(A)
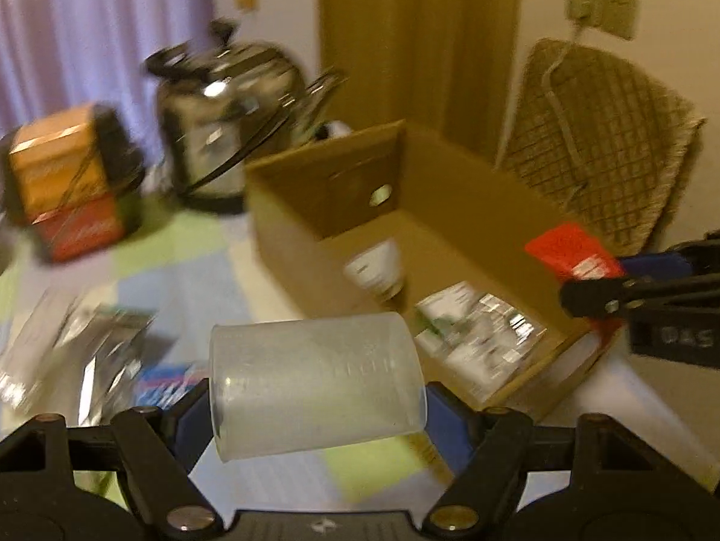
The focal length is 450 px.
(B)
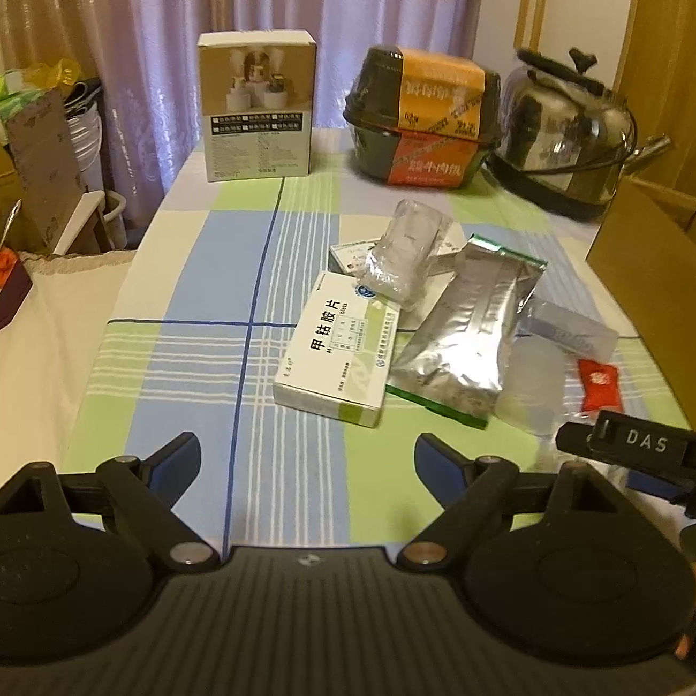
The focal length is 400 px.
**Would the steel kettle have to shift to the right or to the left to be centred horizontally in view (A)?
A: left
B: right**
B: right

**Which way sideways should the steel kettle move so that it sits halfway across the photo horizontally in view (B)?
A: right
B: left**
B: left

